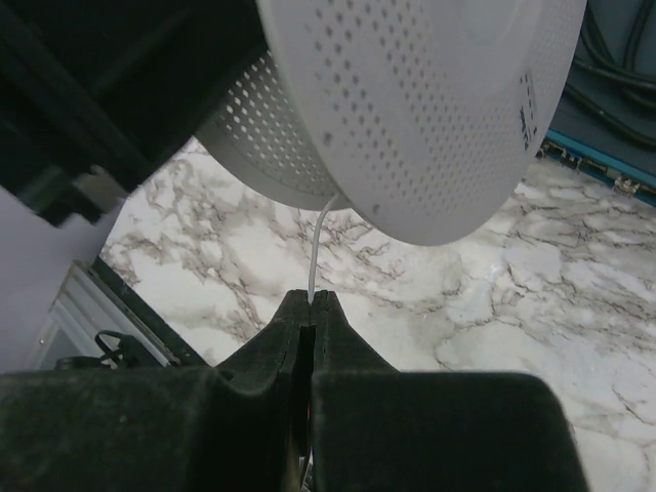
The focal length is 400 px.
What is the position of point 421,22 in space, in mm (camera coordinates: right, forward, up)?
(25, 110, 62)

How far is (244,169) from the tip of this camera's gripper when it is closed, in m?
0.064

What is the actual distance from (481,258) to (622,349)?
117mm

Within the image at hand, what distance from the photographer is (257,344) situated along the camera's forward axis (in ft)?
0.306

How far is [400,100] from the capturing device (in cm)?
11.2

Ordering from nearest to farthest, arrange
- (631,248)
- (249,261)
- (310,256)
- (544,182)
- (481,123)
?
(481,123)
(631,248)
(544,182)
(310,256)
(249,261)

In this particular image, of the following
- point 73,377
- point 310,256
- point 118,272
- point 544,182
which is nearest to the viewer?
point 73,377

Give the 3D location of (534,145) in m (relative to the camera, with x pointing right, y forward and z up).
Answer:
(0.097, 0.191, 0.049)

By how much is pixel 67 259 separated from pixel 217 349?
34.6cm

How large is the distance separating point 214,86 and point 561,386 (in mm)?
308

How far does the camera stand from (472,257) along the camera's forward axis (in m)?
0.345

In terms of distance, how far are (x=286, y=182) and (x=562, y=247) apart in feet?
0.810

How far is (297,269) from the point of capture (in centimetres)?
43.0

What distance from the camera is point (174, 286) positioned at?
0.516m

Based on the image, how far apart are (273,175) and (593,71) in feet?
0.815

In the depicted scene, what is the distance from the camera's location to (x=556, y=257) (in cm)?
31.5

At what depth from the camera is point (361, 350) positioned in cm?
8.9

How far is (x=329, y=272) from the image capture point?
16.18 inches

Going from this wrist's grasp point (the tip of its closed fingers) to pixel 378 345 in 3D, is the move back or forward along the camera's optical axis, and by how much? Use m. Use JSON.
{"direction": "forward", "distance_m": 0.220}

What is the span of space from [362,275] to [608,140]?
0.732 feet

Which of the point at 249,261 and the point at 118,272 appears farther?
the point at 118,272

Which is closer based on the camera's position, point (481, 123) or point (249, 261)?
point (481, 123)

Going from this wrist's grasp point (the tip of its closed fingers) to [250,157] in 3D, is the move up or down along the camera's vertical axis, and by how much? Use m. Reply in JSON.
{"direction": "up", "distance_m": 0.057}

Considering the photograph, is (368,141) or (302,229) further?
(302,229)

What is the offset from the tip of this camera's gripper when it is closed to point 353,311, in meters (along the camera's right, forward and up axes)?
(0.028, 0.240, -0.041)

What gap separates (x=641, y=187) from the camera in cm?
27.5

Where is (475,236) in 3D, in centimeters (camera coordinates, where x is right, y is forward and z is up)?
(12.5, 34.9, 1.0)
